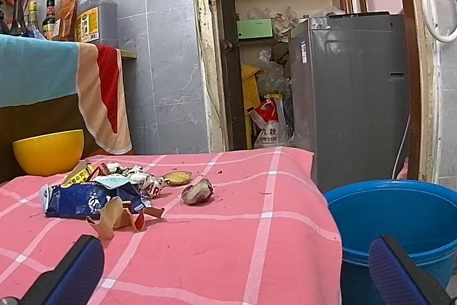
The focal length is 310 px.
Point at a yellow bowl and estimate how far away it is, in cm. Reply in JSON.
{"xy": [50, 151], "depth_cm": 43.0}
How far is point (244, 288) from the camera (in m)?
0.192
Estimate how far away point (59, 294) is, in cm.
7.3
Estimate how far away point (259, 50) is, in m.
1.846
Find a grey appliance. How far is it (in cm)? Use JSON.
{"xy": [353, 99], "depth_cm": 120.0}
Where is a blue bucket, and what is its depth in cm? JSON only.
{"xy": [403, 229], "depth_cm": 49.6}
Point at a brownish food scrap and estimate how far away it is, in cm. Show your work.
Location: (198, 191)
Endpoints: (184, 203), (211, 183)
Size in the image = √((211 - 184)² + (203 - 183)²) = 34 px
Physical size ≈ 3.5 cm
Depth = focal length · physical size / size in the image = 310 · 3.5 / 34 = 31.9 cm
